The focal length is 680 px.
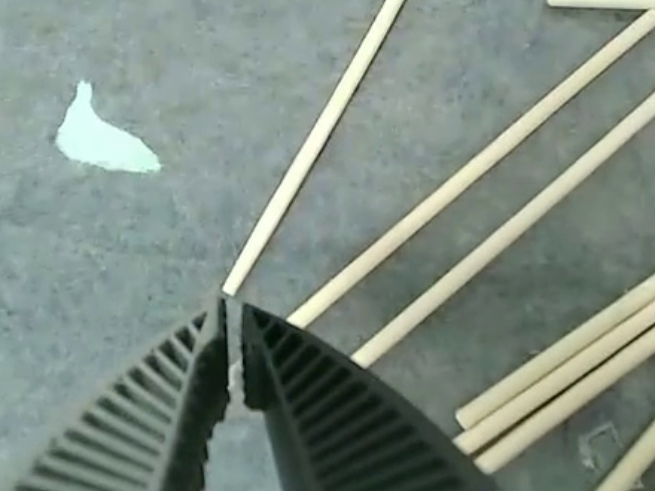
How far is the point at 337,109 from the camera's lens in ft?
0.624

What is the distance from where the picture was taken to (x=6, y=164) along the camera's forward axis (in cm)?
18.3

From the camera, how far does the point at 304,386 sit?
0.352 feet

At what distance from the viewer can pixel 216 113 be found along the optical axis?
0.615ft

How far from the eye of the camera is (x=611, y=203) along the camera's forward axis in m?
0.200

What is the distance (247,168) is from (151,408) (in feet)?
0.333

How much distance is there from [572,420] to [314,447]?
124 millimetres

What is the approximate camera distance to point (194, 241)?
0.615 feet

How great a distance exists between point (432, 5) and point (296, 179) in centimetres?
6.4

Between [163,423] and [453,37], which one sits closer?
[163,423]

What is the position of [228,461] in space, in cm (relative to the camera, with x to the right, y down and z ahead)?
(-2.7, 5.9, 18.6)

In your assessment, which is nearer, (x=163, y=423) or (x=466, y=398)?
(x=163, y=423)

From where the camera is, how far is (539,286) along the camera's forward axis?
198 mm

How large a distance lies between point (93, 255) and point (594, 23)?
15.8 centimetres

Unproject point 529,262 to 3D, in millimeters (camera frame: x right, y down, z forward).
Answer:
(57, 5, 198)

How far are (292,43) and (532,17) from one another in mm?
70

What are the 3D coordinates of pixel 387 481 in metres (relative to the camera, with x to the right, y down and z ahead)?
(0.007, 0.030, 0.088)

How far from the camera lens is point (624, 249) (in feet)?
0.656

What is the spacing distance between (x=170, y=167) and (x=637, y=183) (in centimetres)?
13.3

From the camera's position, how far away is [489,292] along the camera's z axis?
196 mm
